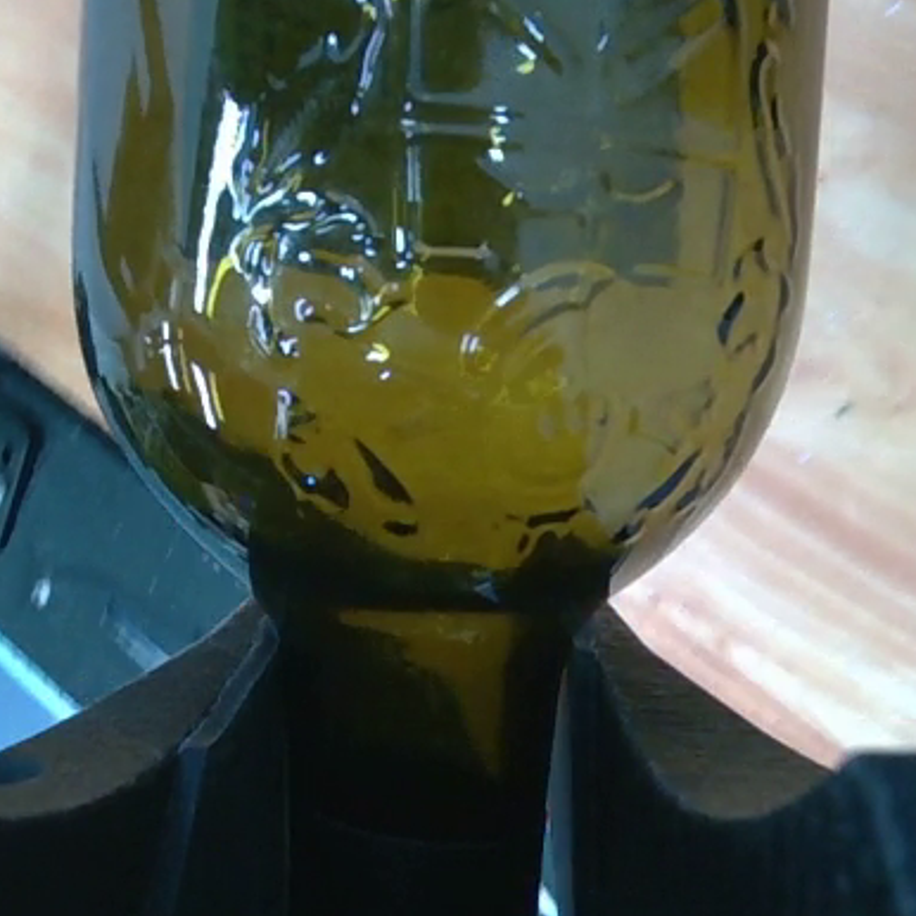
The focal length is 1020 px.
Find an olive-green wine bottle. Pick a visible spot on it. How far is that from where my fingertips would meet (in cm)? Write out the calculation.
Where the fingertips would meet: at (436, 581), depth ≈ 14.9 cm
Olive-green wine bottle: at (454, 91), depth ≈ 9.1 cm
Ahead = object depth − fingertip depth = 9.1 − 14.9 = -5.8 cm
Right of the fingertips ≈ 0.4 cm
Down from the fingertips ≈ -5.1 cm
Straight-line distance = √(ahead² + right² + down²) = √((-5.8)² + 0.4² + (-5.1)²) = 7.7 cm
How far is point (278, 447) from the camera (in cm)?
10.0
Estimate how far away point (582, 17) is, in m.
0.091
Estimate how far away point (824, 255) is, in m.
0.287
